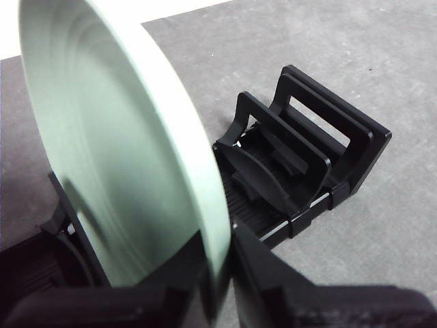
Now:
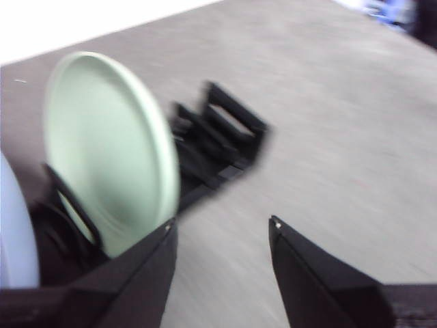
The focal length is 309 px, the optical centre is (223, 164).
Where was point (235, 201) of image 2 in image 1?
[326, 244]
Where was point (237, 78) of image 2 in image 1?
[315, 72]
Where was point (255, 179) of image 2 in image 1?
[353, 211]
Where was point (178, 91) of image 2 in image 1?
[238, 86]
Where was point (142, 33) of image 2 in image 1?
[195, 20]
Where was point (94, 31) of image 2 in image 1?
[139, 16]
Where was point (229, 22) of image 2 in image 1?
[299, 9]
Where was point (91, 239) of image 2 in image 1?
hidden
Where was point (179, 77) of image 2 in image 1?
[239, 70]
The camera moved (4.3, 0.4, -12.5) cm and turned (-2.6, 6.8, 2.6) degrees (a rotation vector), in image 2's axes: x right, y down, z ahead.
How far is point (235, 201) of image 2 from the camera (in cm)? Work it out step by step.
Match in image 1: (326, 244)
Lens distortion: small
Corrected for the turn = (326, 244) rotated by (2.6, -6.8, -2.6) degrees = (289, 223)
Disparity in x = 289 - 235 = 54 px
Pixels from centre = 289 - 223 = 66 px
Depth = (focal length · move right - pixels from centre · move ahead) / disparity = (309 · 4.3 - 66 · (-12.5)) / 54 = (1328.7 - (-825)) / 54 = 2153.7 / 54 = 39.9 cm
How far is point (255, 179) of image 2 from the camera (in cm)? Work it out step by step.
Match in image 1: (353, 211)
Lens distortion: small
Corrected for the turn = (353, 211) rotated by (2.6, -6.8, -2.6) degrees = (313, 190)
Disparity in x = 313 - 255 = 58 px
Pixels from centre = 313 - 223 = 90 px
Depth = (focal length · move right - pixels from centre · move ahead) / disparity = (309 · 4.3 - 90 · (-12.5)) / 58 = (1328.7 - (-1125)) / 58 = 2453.7 / 58 = 42.3 cm
